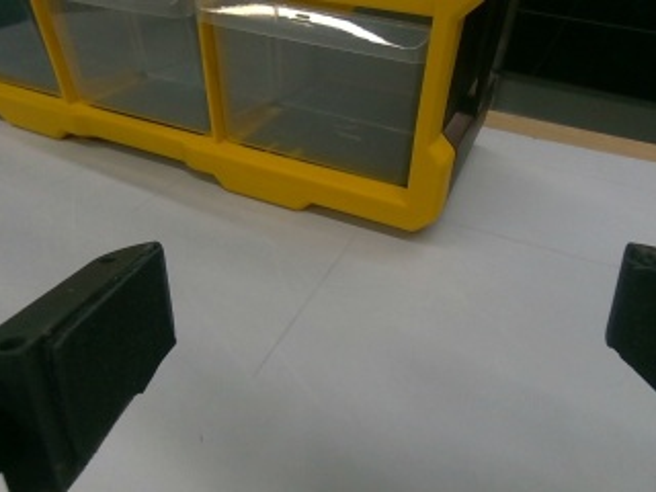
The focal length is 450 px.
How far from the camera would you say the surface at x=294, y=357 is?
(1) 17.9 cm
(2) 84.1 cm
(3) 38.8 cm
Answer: (1)
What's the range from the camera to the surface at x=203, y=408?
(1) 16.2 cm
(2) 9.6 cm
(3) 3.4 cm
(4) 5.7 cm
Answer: (1)
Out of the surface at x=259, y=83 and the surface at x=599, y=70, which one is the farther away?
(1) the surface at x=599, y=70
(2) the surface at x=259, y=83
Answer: (1)
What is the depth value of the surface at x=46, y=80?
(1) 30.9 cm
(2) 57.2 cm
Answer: (1)
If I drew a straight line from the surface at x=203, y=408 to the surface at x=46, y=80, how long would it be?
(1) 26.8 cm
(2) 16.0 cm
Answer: (1)
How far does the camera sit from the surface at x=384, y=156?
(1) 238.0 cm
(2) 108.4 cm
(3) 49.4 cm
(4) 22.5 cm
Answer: (4)
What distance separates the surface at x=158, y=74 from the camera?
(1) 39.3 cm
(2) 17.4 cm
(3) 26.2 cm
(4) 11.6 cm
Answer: (3)
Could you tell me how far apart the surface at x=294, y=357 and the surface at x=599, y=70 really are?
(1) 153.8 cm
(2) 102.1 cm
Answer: (1)
